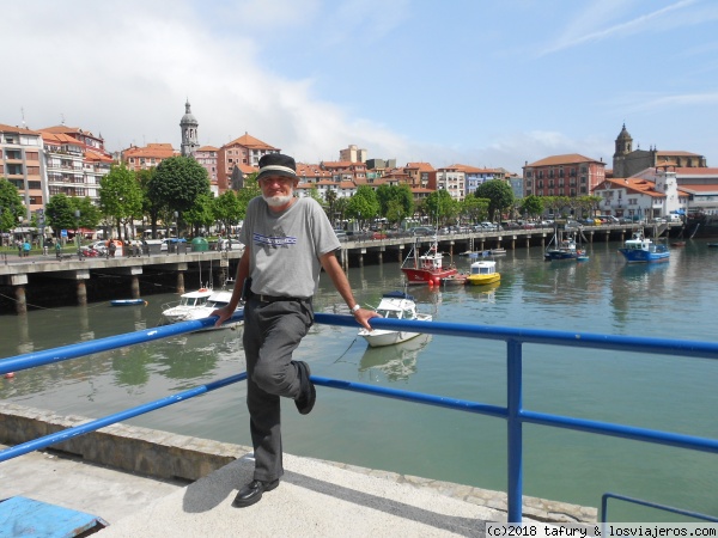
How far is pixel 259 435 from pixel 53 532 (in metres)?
1.28

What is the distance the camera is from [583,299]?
34062 millimetres

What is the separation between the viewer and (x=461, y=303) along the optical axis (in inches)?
1340

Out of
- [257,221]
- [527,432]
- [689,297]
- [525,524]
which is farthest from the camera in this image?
[689,297]

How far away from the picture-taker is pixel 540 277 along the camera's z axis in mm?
45312

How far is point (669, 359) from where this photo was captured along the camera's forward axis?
62.6 feet

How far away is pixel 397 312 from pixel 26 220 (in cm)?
6288

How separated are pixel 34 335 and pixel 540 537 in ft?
92.0

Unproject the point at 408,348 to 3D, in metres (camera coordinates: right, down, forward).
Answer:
(1.86, 2.98, 21.53)

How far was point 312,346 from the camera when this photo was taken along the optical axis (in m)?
22.5

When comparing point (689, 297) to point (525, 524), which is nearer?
point (525, 524)

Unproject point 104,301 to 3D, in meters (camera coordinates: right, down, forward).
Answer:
(-15.68, 2.03, 35.50)

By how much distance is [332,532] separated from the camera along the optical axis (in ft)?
9.25

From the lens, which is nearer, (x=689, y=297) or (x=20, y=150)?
(x=689, y=297)

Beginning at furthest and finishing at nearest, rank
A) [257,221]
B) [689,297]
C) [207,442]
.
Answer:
1. [689,297]
2. [207,442]
3. [257,221]

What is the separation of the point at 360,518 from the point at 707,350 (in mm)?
1801

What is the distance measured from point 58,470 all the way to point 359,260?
51000 millimetres

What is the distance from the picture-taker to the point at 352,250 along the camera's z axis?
56531 millimetres

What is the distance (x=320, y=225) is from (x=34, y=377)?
19.4m

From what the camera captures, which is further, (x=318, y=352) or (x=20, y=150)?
(x=20, y=150)

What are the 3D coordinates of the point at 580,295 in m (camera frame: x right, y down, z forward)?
(13.68, 1.66, 35.47)

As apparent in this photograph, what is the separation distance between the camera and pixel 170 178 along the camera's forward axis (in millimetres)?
62000

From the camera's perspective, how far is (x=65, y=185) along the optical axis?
3120 inches
